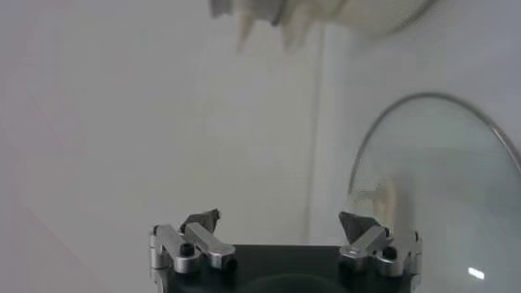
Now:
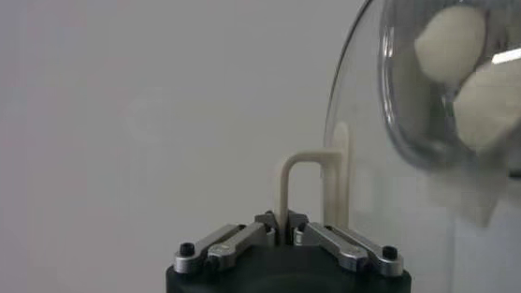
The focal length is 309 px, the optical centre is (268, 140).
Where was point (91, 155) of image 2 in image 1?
out of view
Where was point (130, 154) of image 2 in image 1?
[7, 64]
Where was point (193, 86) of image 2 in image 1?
[75, 2]
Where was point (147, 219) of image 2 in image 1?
[25, 129]
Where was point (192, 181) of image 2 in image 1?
[73, 93]
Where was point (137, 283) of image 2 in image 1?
[14, 192]
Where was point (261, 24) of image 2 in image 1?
out of view
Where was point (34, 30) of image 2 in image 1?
out of view
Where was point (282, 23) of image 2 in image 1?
out of view
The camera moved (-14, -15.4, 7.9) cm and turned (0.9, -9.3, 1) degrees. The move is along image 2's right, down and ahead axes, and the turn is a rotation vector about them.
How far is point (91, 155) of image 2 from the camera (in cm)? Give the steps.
Same point in image 1: out of view, so can't triangulate
Depth by eye ≈ 57.3 cm
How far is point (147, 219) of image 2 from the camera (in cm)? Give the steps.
Same point in image 1: (25, 129)
Lens distortion: small
Without the rotation = (25, 129) rotated by (-0.9, 9.3, -1) degrees = (98, 138)
Shift in y = 138 - 219 = -81 px
Pixels from centre = 138 - 140 = -2 px
Depth = (focal length × move down - pixels from centre × move ahead) / shift = (309 × (-15.4) - (-2) × 7.9) / (-81) = (-4758.6 - (-15.8)) / (-81) = -4742.8 / (-81) = 58.6 cm
